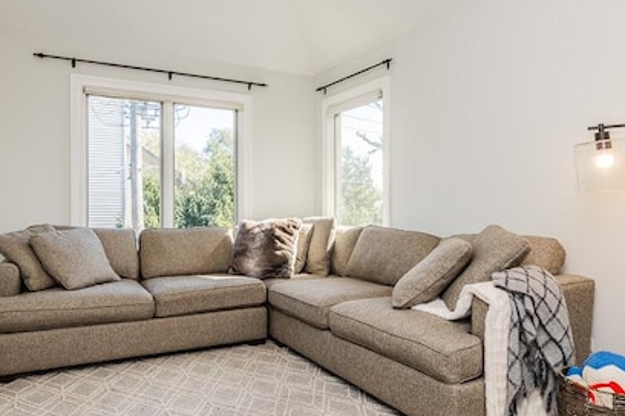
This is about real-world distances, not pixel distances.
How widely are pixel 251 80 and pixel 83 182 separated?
1.85m

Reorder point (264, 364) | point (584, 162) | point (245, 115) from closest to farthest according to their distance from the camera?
point (584, 162)
point (264, 364)
point (245, 115)

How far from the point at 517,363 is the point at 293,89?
11.8 ft

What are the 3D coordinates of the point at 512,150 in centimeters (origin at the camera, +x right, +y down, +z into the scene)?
(126, -36, 311)

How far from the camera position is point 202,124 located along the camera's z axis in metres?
4.65

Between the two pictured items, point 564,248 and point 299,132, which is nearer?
point 564,248

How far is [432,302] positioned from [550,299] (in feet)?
2.12

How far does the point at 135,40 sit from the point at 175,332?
2.54 m

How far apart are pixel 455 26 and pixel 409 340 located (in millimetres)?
2339

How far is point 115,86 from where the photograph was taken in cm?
417

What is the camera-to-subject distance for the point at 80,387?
9.10 ft

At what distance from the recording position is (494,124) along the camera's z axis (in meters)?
3.24

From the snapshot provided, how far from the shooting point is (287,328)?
3446 millimetres

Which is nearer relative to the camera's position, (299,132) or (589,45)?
(589,45)

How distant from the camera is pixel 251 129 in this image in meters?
4.80

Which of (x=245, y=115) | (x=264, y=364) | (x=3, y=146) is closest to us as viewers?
(x=264, y=364)

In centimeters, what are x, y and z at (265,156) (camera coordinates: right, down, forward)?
(-47, -51, 487)

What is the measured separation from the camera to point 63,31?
3933 mm

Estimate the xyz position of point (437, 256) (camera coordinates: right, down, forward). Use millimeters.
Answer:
(688, 266, 2716)

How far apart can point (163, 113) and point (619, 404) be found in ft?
12.9

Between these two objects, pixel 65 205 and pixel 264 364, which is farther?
pixel 65 205

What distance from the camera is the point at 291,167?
16.4 ft

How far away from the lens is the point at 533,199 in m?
2.98
